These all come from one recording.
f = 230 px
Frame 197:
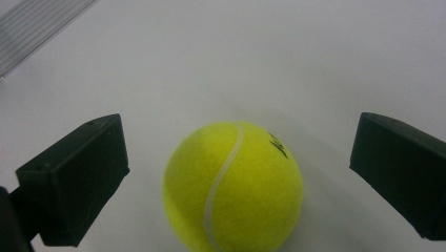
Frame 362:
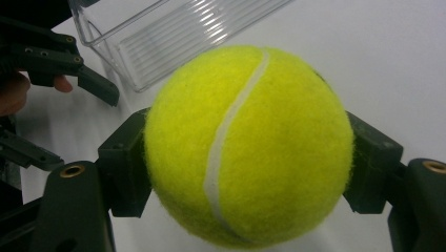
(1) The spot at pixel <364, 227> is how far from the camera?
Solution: 5.8 in
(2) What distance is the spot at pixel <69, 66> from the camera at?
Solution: 7.8 in
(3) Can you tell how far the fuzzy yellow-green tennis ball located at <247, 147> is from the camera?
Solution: 2.2 in
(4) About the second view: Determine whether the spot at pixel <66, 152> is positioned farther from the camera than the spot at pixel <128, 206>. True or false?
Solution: True
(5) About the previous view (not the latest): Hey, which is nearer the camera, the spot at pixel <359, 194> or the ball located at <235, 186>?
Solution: The ball located at <235, 186>
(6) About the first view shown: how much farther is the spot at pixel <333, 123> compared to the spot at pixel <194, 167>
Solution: 2.2 in
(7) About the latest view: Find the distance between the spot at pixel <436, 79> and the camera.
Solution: 7.0 in
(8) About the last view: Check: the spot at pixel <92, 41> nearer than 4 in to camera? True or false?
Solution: False
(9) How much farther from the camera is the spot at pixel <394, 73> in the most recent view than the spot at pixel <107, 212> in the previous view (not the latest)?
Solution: 1.2 in
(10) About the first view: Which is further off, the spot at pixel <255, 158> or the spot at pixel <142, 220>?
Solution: The spot at pixel <142, 220>
